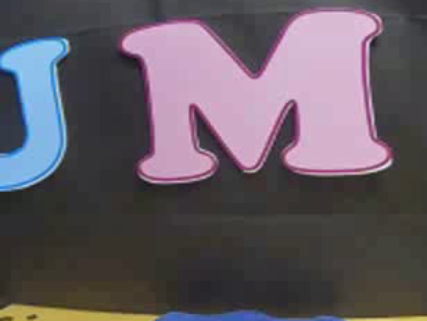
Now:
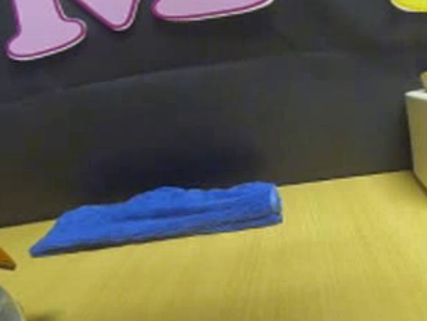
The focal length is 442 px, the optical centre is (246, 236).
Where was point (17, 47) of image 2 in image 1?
[148, 169]
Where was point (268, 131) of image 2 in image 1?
[354, 272]
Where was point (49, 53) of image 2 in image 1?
[178, 181]
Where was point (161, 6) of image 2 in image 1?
[290, 155]
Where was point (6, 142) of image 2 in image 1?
[115, 240]
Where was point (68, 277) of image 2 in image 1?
out of view
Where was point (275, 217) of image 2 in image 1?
out of view
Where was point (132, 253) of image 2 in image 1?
out of view
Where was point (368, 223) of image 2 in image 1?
out of view
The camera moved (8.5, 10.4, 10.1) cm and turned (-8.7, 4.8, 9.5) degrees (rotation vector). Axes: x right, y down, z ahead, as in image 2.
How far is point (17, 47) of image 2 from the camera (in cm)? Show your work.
Same point in image 1: (148, 169)
Lens distortion: too large to triangulate
Depth: about 51.8 cm
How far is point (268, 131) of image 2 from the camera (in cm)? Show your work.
Same point in image 1: (354, 272)
Lens distortion: too large to triangulate
Depth: about 61.6 cm
